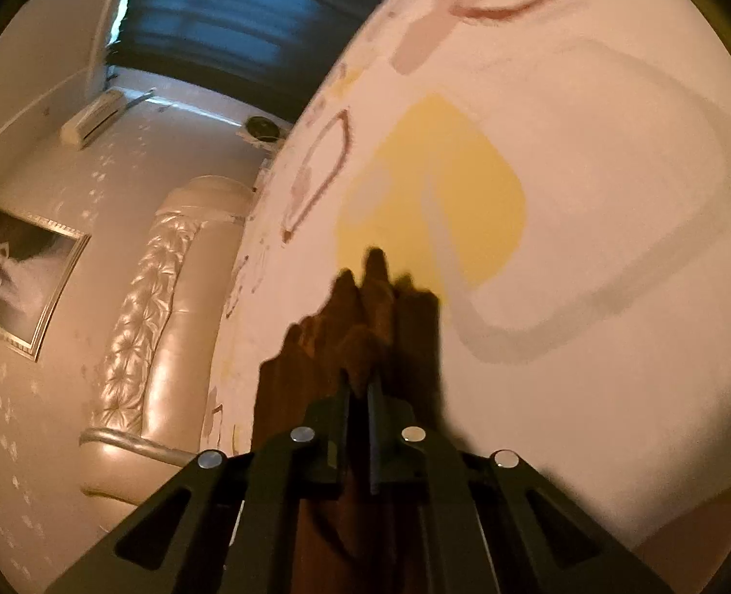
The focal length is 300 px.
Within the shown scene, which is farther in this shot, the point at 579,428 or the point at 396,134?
the point at 396,134

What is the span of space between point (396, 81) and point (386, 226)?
0.211m

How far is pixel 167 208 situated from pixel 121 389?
3.537ft

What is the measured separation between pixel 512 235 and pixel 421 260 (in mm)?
58

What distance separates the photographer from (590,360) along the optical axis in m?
0.069

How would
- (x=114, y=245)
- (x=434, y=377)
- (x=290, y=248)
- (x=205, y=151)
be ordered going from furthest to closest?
(x=205, y=151)
(x=114, y=245)
(x=290, y=248)
(x=434, y=377)

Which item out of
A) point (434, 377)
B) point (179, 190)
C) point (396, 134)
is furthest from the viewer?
point (179, 190)

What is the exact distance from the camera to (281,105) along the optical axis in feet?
7.739

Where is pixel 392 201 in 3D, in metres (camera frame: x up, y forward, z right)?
(0.068, 0.205, 0.020)

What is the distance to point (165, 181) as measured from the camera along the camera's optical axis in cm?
166.7

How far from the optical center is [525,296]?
0.320ft

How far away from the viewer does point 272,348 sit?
0.370 m

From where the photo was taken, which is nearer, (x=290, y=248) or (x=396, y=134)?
(x=396, y=134)

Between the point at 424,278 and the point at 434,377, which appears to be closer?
the point at 434,377

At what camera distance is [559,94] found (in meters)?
0.091

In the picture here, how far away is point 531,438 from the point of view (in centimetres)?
7.8

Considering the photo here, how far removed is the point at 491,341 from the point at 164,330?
1.353 m

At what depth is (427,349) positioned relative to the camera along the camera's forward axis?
0.426ft

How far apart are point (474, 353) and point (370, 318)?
0.203 ft

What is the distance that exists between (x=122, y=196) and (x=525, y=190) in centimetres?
229.0

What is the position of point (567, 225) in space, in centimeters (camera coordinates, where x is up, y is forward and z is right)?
(2.6, 8.7, 7.2)

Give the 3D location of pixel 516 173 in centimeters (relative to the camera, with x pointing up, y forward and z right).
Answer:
(5.5, 11.3, 6.8)

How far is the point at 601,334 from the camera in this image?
6.8 cm
